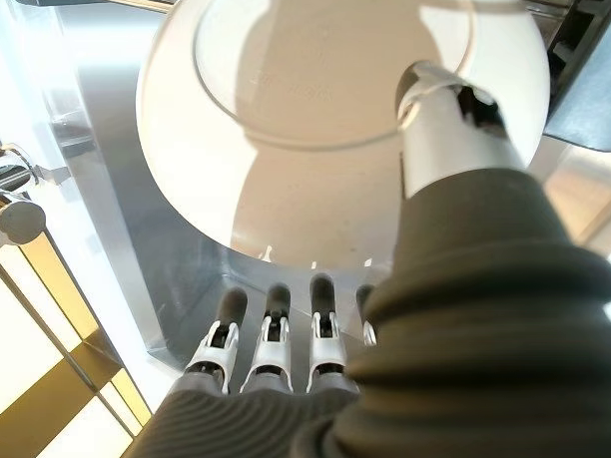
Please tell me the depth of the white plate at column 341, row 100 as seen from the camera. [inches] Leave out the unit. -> 4.8
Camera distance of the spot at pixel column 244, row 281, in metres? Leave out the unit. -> 0.700
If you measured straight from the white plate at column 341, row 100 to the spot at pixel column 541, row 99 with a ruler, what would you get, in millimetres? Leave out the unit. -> 87
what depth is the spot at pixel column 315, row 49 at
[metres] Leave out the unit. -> 0.126
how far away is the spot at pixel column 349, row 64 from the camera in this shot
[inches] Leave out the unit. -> 4.9
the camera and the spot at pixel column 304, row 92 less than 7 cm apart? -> Nope
